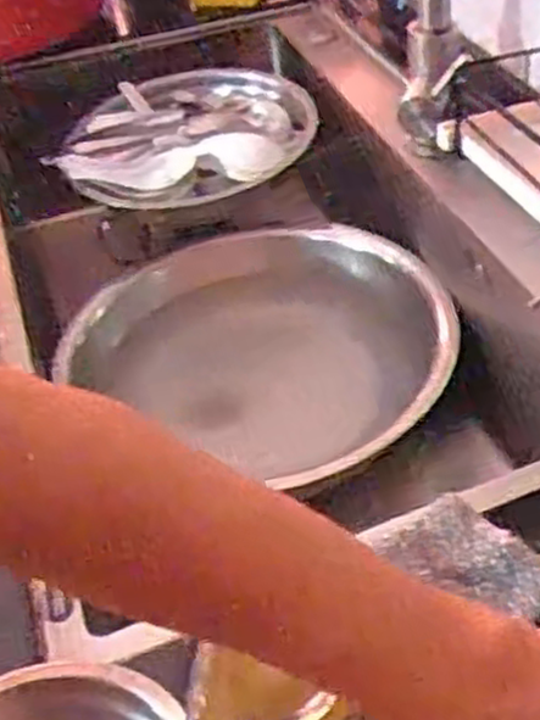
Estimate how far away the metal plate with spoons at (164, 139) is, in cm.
102.0
